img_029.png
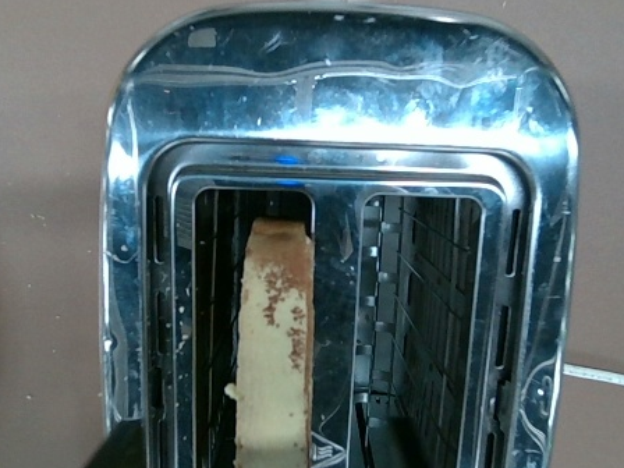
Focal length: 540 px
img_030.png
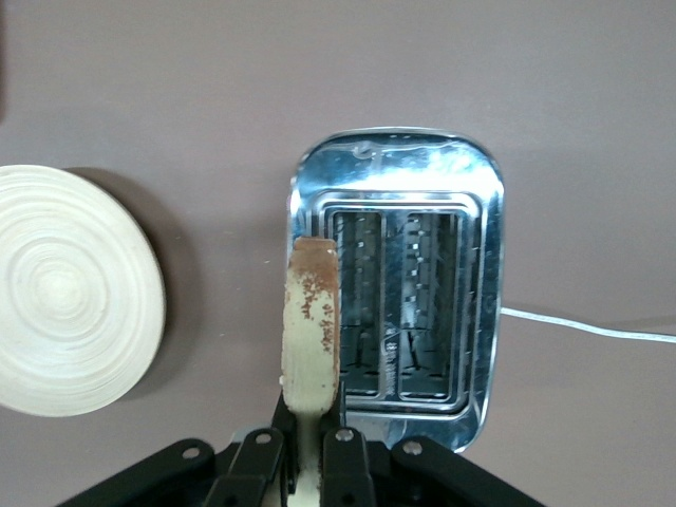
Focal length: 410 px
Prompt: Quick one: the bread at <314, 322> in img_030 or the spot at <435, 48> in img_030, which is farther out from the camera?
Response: the spot at <435, 48> in img_030

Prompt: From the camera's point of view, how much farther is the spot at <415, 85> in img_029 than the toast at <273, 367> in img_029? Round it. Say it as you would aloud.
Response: three centimetres

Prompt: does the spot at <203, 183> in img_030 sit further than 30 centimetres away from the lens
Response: yes

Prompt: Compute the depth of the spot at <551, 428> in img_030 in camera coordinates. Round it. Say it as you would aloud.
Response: forty-eight centimetres

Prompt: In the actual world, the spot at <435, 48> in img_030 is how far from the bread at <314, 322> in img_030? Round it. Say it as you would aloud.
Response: forty centimetres

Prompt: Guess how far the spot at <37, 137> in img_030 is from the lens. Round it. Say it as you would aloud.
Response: forty-eight centimetres

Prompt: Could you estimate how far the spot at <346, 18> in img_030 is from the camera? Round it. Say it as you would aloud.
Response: forty-three centimetres

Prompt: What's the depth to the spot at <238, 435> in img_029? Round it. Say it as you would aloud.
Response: thirteen centimetres

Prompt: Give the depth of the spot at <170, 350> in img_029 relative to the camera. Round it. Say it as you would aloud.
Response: seventeen centimetres

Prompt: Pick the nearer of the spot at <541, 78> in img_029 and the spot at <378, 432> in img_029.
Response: the spot at <541, 78> in img_029

